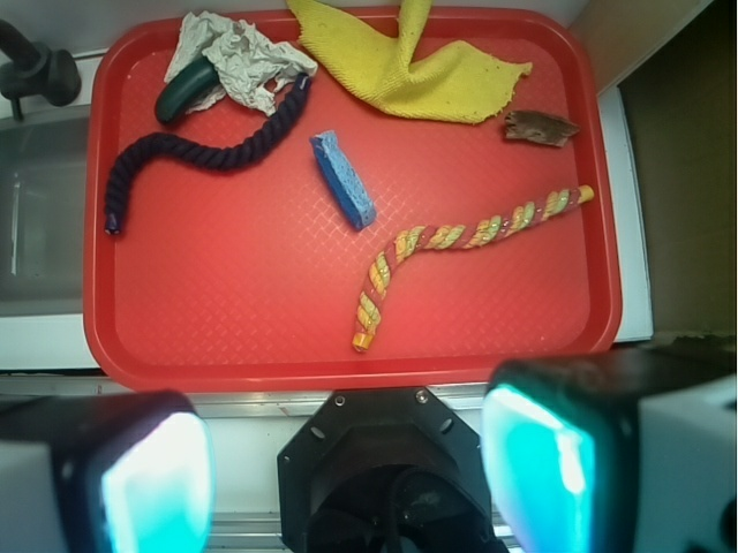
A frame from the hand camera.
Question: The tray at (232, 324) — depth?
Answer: 29.3 cm

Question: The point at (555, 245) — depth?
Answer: 30.2 cm

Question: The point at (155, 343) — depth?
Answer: 29.1 cm

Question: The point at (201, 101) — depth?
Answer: 30.2 cm

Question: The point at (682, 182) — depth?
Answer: 26.7 cm

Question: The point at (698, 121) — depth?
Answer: 24.5 cm

